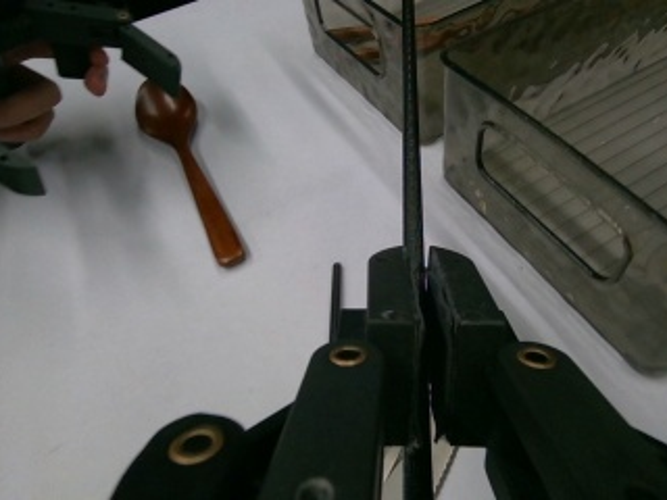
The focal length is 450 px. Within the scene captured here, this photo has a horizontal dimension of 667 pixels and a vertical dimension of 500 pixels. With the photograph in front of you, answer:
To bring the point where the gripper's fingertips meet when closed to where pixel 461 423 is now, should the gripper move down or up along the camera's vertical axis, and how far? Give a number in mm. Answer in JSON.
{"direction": "down", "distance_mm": 21}

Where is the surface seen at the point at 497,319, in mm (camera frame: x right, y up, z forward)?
(25, -11, 68)

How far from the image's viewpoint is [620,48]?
260 mm

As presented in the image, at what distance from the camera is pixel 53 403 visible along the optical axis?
223mm

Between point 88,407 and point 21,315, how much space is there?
7.7 centimetres

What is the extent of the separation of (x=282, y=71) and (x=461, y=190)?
0.617 ft

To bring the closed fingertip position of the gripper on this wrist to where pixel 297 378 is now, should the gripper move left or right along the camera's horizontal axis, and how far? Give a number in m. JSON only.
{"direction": "left", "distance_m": 0.034}

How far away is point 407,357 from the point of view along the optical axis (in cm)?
7.1

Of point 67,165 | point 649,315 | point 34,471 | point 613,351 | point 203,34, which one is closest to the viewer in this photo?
point 649,315

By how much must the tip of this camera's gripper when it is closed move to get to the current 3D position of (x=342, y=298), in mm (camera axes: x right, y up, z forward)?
(-13, -18, 113)

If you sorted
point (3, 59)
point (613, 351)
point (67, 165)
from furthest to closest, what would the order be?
point (67, 165), point (3, 59), point (613, 351)

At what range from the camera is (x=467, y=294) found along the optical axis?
76 mm

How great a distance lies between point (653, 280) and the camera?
144 millimetres

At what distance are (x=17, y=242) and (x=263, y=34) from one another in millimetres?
246

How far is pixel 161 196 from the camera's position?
29.4 centimetres

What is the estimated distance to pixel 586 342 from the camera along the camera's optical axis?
0.19 meters

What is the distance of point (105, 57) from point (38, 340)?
162 millimetres

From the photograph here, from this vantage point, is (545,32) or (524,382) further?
(545,32)

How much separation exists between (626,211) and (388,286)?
0.349ft

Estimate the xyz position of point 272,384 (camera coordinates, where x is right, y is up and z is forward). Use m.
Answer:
(-0.027, -0.060, 0.207)

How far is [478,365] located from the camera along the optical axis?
2.68 inches

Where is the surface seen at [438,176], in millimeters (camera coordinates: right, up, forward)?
(62, 43, 261)

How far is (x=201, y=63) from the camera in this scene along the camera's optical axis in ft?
1.25

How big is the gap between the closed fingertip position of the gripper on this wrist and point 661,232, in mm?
87

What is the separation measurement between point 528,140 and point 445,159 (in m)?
0.08

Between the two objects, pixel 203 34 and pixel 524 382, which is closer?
pixel 524 382
